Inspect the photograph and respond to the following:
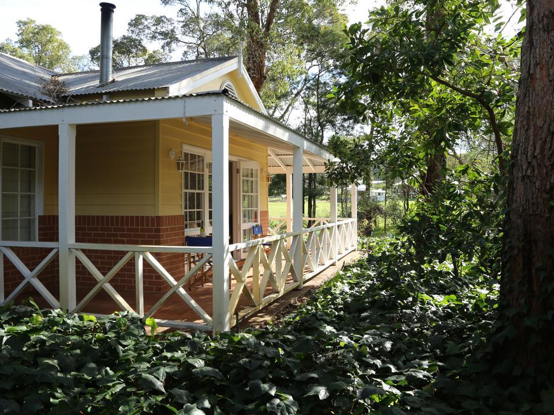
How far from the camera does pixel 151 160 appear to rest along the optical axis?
661cm

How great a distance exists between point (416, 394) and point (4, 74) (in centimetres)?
761

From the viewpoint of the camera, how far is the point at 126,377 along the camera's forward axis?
2.85 metres

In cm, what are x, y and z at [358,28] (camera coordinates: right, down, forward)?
(81, -179, 441)

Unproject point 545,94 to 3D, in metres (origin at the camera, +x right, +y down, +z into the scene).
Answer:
(1.76, -0.74, 2.90)

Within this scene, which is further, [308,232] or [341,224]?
[341,224]

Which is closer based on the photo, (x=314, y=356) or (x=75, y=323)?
(x=314, y=356)

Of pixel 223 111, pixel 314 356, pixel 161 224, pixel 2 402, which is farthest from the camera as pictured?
pixel 161 224

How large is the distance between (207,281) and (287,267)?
1.58 metres

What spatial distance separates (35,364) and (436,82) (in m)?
4.92

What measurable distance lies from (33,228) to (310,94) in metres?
17.3

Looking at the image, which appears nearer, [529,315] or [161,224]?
[529,315]

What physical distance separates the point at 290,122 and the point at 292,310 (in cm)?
1911

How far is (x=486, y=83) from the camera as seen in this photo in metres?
4.70

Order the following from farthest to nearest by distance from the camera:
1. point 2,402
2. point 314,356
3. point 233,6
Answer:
point 233,6, point 314,356, point 2,402

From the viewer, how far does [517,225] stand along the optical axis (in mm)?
3016

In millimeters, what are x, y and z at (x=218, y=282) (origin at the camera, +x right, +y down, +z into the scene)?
(-585, 755, 4411)

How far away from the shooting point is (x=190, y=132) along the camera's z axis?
24.3 ft

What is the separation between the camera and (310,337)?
10.7 feet

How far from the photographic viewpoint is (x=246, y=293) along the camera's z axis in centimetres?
544

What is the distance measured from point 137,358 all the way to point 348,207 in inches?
671

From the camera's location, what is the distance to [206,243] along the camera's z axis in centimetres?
669

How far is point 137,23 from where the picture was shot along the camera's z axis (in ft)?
81.0
